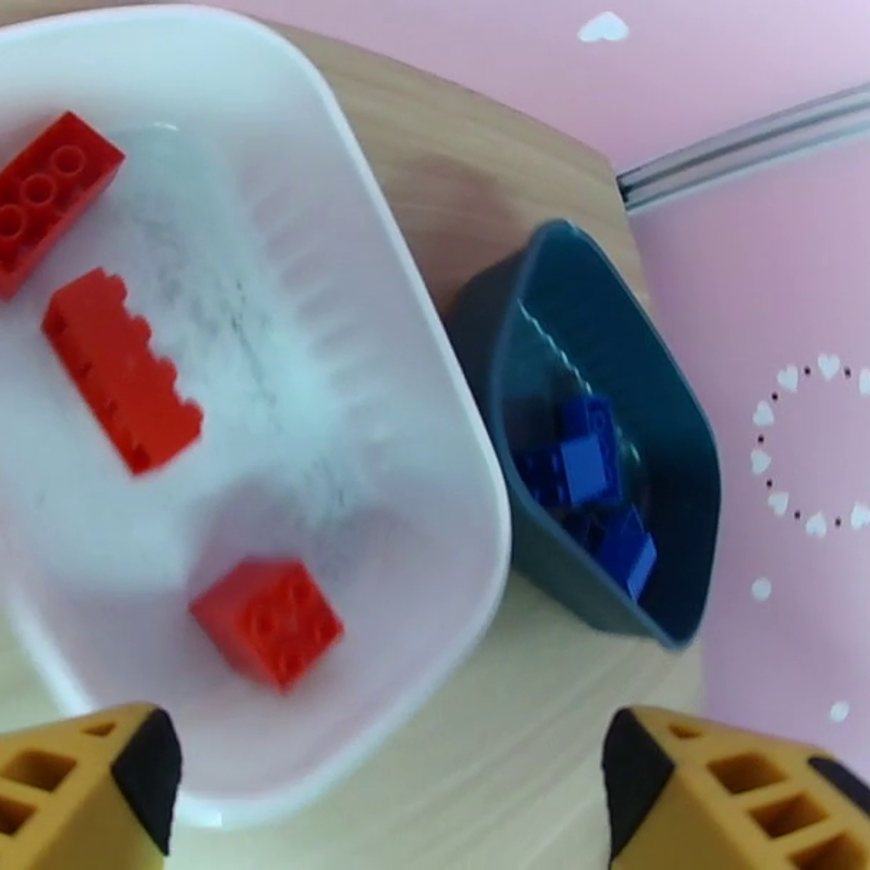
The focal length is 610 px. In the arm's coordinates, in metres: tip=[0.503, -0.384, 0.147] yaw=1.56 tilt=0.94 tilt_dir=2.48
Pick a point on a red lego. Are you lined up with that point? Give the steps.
Red lego: at (6, 231)
Where the gripper would land if lowered vertically: (150, 651)
Offset right in the image ≈ -0.073 m
Offset up in the image ≈ 0.129 m
Image right, in the arm's axes = (cos(yaw), sin(yaw)) = (cos(1.56), sin(1.56)) = (0.011, 1.000)
Image up, in the arm's axes = (-sin(yaw), cos(yaw)) = (-1.000, 0.011)
Move = offset right × image right + offset up × image up = -0.073 × (0.011, 1.000) + 0.129 × (-1.000, 0.011) = (-0.130, -0.072) m
Goal = tip + move = (0.503, -0.384) + (-0.130, -0.072) = (0.373, -0.456) m
Distance to move = √((-0.130)² + (-0.072)²) = 0.149 m
Lined up (within 0.02 m)? 0.149 ≥ 0.02, so no
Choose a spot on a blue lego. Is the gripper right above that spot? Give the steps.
Blue lego: at (587, 415)
Where the gripper would land if lowered vertically: (150, 651)
Offset right in the image ≈ 0.233 m
Offset up in the image ≈ 0.121 m
Image right, in the arm's axes = (cos(yaw), sin(yaw)) = (cos(1.56), sin(1.56)) = (0.011, 1.000)
Image up, in the arm's axes = (-sin(yaw), cos(yaw)) = (-1.000, 0.011)
Move = offset right × image right + offset up × image up = 0.233 × (0.011, 1.000) + 0.121 × (-1.000, 0.011) = (-0.118, 0.234) m
Goal = tip + move = (0.503, -0.384) + (-0.118, 0.234) = (0.385, -0.150) m
Distance to move = √((-0.118)² + 0.234²) = 0.262 m
Lined up (within 0.02 m)? 0.262 ≥ 0.02, so no
